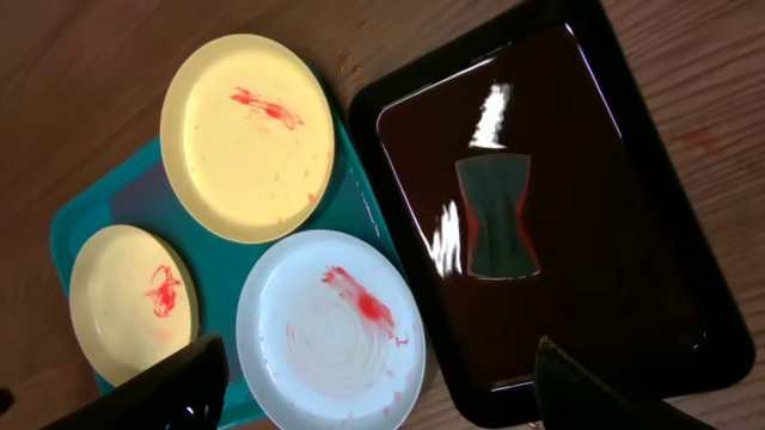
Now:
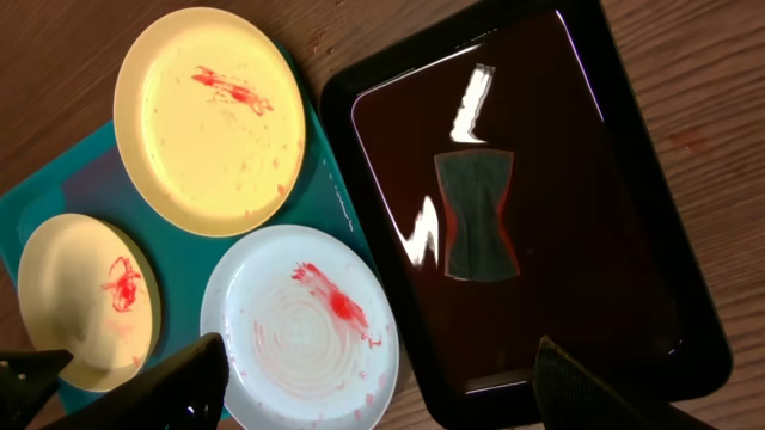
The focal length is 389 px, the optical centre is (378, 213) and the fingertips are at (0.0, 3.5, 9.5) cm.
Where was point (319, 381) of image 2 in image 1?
[349, 380]
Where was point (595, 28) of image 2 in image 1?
[604, 38]
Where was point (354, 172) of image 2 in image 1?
[380, 179]
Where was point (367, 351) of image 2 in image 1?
[394, 350]
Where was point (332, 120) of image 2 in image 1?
[359, 131]
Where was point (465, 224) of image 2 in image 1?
[486, 225]
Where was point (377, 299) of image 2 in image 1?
[403, 299]
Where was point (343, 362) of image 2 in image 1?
[371, 361]
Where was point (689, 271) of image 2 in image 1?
[707, 266]
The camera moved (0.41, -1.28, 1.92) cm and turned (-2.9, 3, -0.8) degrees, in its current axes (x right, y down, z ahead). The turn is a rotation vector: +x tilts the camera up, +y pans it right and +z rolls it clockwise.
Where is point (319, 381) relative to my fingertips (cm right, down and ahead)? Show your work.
In image 1: (349, 380)
Lens distortion: small
With the camera's turn undone = (349, 380) rotated by (2.9, -3, 0.8) degrees = (327, 357)
Parallax in y = 357 − 381 = -24 px
Pixels from centre = 357 − 213 = 144 px
Depth = (focal length × move down − pixels from centre × move ahead) ÷ parallax = (389 × (-1.28) − 144 × 1.92) ÷ (-24) = (-497.92 − 276.48) ÷ (-24) = -774.4 ÷ (-24) = 32.3 cm
Right of the camera = (x − centre x) × depth ÷ focal length = (319 − 378) × 32.3 ÷ 389 = -4.9 cm
Down from the camera = (y − centre y) × depth ÷ focal length = (381 − 213) × 32.3 ÷ 389 = 13.9 cm
Offset = (right, down, depth) − fingertips = (-4.9, 13.9, 32.3) − (0.0, 3.5, 9.5) = (-4.9, 10.4, 22.8) cm
Between the fingers? no
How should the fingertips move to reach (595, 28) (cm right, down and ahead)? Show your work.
In image 1: (604, 38)
Lens distortion: small
With the camera's turn undone = (604, 38) rotated by (2.9, -3, 0.8) degrees = (585, 22)
Parallax in x = 585 − 595 = -10 px
Pixels from centre = 585 − 378 = 207 px
Depth = (focal length × move right − pixels from centre × move ahead) ÷ parallax = (389 × 0.41 − 207 × 1.92) ÷ (-10) = (159.49 − 397.44) ÷ (-10) = -237.95 ÷ (-10) = 23.8 cm
Right of the camera ≈ 13.4 cm
Down from the camera ≈ -11.5 cm
Offset = (right, down, depth) − fingertips = (13.4, -11.5, 23.8) − (0.0, 3.5, 9.5) = (13.4, -15.0, 14.3) cm
Between the fingers? no
